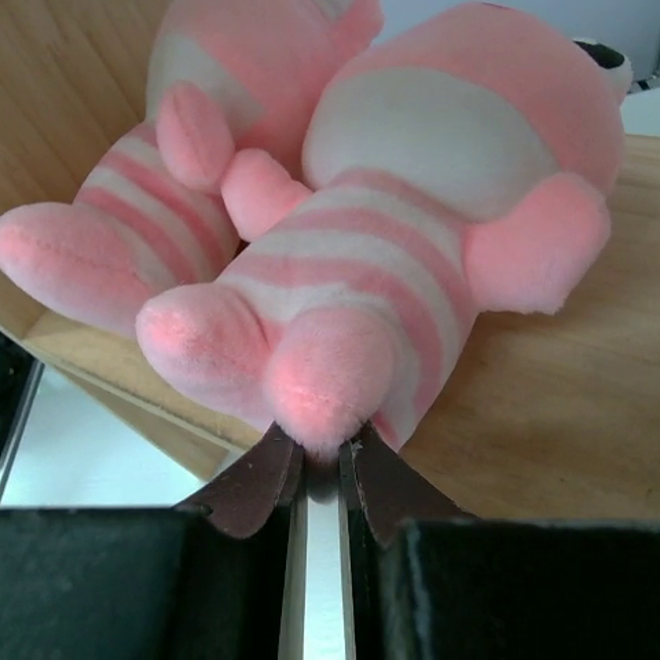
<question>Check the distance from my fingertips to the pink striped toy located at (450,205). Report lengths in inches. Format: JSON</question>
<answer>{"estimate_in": 2.8}</answer>
